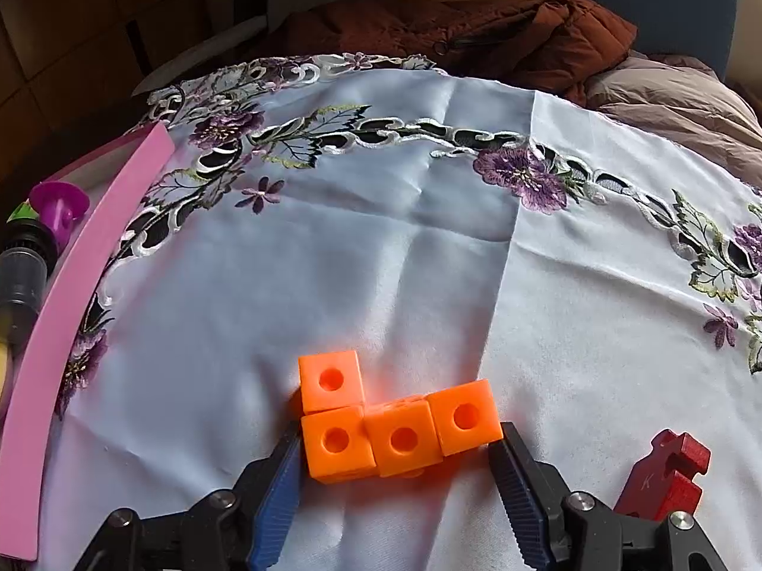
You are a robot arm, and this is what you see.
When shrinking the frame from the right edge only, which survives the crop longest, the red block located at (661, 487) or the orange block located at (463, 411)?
The orange block

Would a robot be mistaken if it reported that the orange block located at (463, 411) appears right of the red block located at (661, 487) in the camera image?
Yes

